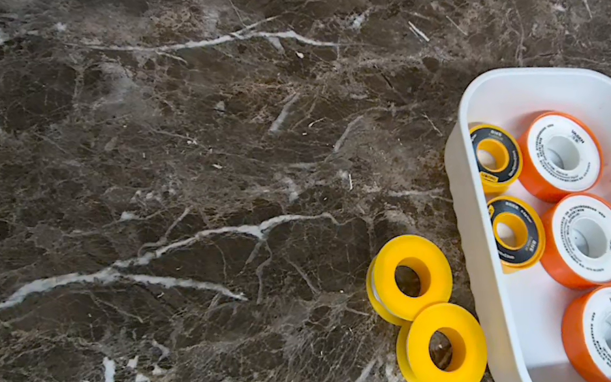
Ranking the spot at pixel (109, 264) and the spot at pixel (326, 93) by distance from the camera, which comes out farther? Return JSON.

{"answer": "spot at pixel (326, 93)"}

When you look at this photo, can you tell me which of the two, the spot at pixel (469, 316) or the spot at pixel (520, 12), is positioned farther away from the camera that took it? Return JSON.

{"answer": "spot at pixel (520, 12)"}

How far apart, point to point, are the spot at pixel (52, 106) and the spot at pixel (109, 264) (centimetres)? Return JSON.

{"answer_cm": 12.5}

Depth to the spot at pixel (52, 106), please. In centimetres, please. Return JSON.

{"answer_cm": 35.7}

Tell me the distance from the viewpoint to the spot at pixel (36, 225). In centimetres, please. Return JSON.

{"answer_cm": 32.4}

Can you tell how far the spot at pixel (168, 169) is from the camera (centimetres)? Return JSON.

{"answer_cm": 34.6}

